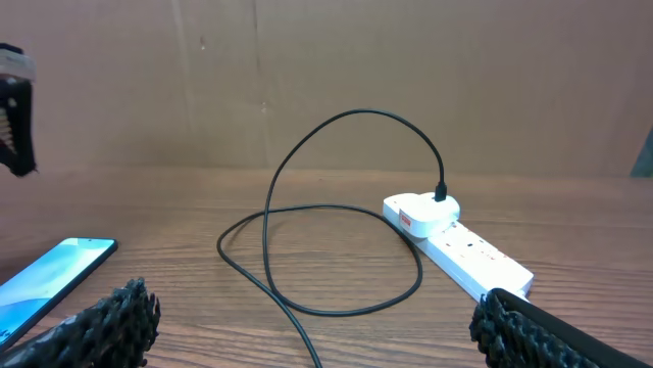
(1) Determine which is closer to the fingertips between the phone and the white plug block at 474,264.
Solution: white plug block
